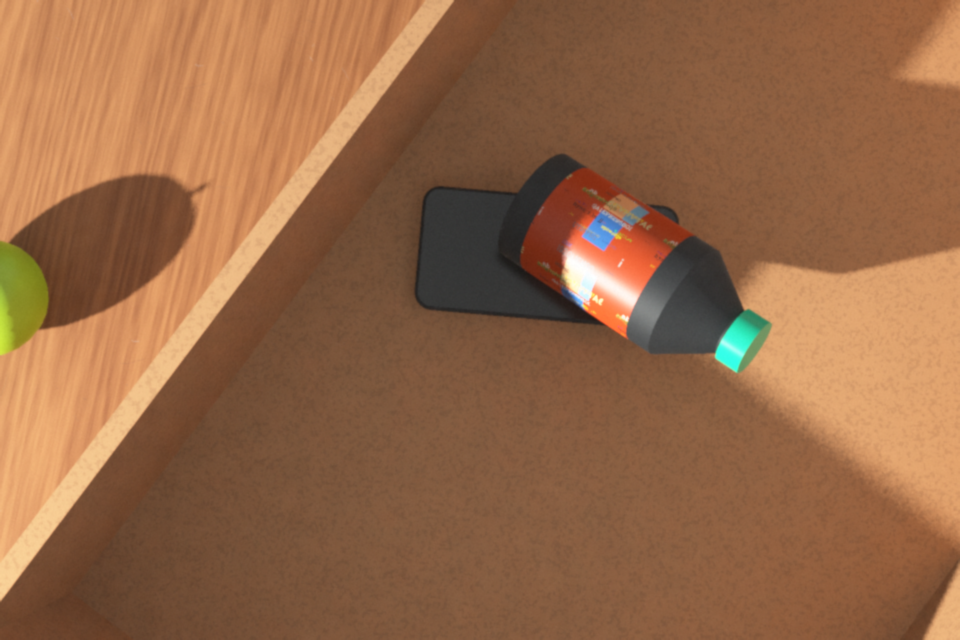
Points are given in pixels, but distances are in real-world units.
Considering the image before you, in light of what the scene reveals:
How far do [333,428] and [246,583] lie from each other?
9.7 centimetres

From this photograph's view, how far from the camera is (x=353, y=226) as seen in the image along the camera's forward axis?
829 mm

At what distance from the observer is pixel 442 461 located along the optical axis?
2.700 feet

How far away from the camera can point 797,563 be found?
82.0 centimetres

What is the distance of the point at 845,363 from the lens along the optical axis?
2.707 ft

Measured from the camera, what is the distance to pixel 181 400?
0.72 metres

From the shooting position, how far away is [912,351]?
82.5 centimetres

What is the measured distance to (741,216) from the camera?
0.83 metres

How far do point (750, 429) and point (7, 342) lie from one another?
0.40 metres

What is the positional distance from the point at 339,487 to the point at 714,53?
0.32 metres

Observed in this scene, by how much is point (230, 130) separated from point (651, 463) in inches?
11.75

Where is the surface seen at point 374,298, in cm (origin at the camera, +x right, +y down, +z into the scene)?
(-5.8, -1.2, 82.7)

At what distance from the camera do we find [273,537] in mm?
821

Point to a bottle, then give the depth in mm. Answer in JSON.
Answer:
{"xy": [628, 265], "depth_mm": 738}

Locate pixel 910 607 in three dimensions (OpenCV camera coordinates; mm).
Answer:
(236, 158, 819)
